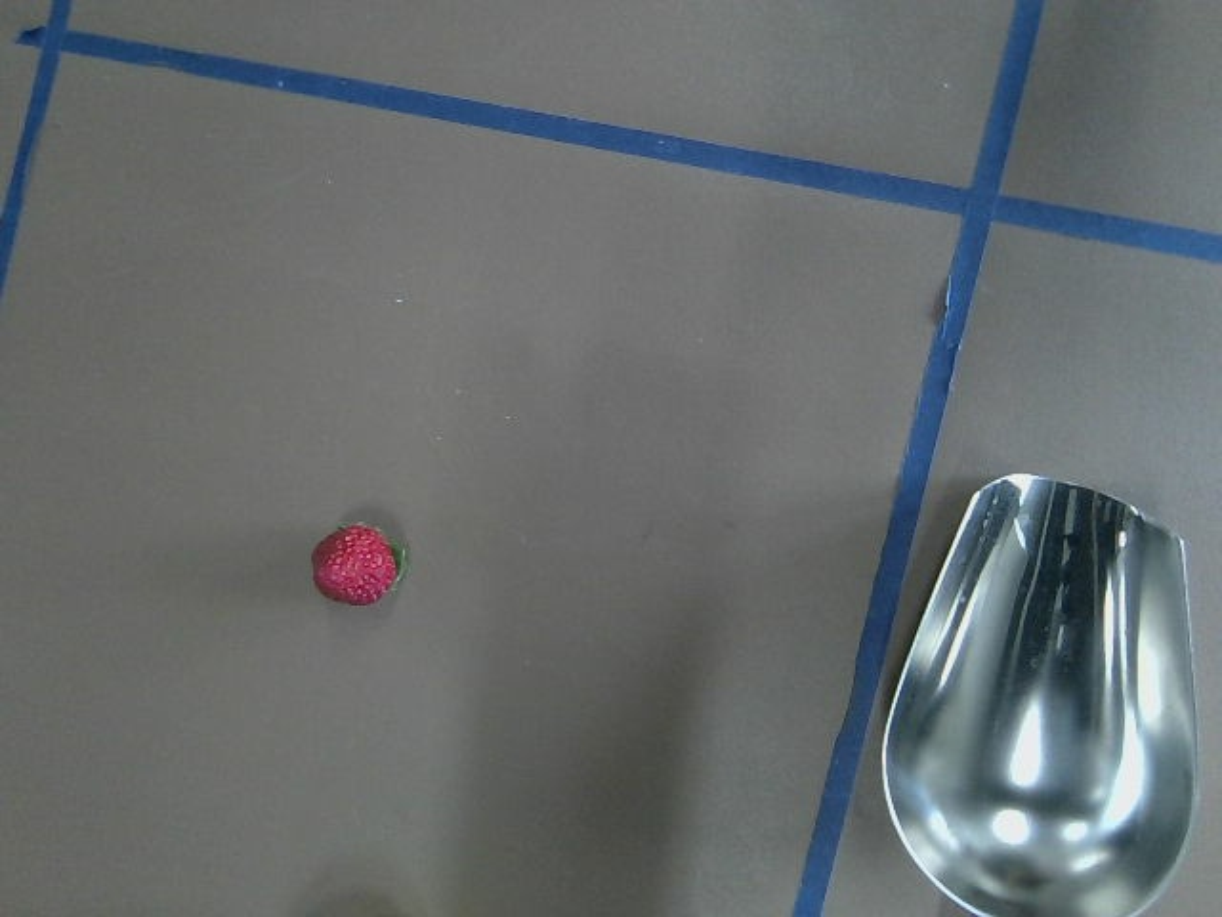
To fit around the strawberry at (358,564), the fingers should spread 32 mm.
